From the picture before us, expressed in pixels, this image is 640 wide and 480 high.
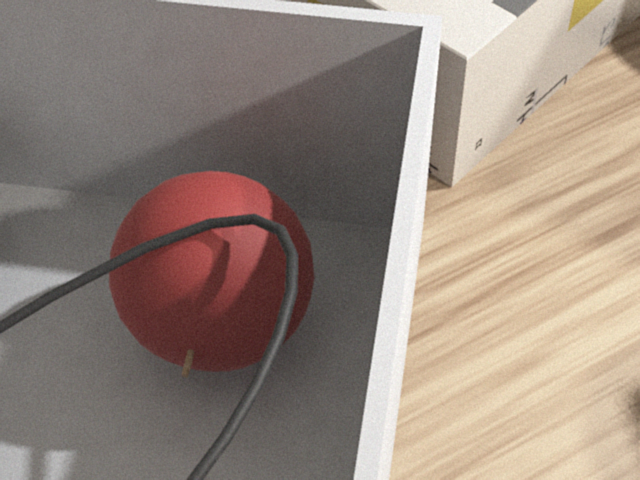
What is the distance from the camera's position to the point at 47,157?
497 mm

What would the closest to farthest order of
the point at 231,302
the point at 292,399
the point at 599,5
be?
the point at 231,302 < the point at 292,399 < the point at 599,5

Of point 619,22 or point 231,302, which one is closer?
point 231,302

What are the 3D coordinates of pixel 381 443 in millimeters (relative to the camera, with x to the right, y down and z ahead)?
(16, 54, 307)

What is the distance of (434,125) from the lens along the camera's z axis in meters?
0.495

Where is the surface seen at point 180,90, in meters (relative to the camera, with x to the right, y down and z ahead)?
(-0.054, -0.058, 0.450)

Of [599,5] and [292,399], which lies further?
[599,5]

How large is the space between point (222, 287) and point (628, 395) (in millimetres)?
168

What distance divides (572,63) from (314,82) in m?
0.166

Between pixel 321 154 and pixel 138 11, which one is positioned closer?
pixel 138 11

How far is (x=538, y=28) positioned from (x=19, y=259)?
0.793 ft

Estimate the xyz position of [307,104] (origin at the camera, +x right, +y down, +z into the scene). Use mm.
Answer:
(-5, -52, 445)

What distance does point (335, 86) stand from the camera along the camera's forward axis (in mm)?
435

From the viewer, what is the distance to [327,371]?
456 mm

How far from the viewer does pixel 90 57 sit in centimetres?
44.4

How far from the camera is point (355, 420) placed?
1.451ft

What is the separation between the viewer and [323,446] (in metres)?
0.436

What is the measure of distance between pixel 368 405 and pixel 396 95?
0.157 m

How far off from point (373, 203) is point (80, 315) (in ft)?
0.427

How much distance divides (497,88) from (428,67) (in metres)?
0.108

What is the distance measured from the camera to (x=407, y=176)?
363 mm

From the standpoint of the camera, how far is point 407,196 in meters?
0.358

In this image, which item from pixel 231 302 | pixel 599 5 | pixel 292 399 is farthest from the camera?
pixel 599 5
